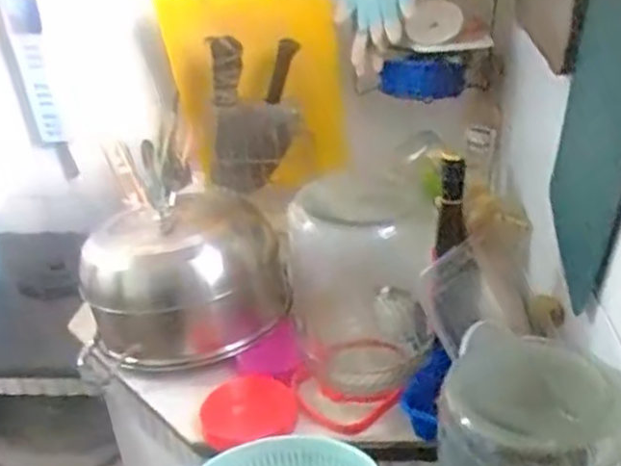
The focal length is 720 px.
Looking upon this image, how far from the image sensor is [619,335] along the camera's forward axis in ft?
2.291

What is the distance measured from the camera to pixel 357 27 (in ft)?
3.960

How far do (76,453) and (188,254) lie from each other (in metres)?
0.648

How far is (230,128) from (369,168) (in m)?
0.279

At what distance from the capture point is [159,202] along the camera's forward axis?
110.7cm

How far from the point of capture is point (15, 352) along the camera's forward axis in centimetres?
116.4

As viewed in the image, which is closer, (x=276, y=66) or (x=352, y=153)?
(x=276, y=66)

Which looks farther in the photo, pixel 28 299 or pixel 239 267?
pixel 28 299

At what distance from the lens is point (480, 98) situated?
127.9 centimetres

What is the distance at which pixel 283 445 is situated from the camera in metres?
0.829

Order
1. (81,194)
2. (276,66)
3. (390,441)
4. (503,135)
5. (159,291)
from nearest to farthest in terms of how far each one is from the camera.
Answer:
(390,441)
(159,291)
(276,66)
(503,135)
(81,194)

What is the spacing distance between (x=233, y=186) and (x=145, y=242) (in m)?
0.338

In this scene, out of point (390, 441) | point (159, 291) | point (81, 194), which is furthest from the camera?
point (81, 194)

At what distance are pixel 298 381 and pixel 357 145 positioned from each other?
1.760 feet

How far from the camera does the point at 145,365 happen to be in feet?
3.292

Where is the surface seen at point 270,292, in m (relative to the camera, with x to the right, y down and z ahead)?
(-0.054, 0.080, 0.978)

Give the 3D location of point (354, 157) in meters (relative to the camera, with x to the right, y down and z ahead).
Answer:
(0.083, -0.139, 1.344)

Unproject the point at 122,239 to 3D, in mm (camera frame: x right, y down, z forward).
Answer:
(-273, 10, 1080)

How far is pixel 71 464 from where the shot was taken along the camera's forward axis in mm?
1397

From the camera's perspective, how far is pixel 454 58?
119.9 centimetres

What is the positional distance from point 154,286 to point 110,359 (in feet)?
0.444

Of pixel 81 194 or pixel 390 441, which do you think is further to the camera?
pixel 81 194

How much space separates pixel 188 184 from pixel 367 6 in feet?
1.417
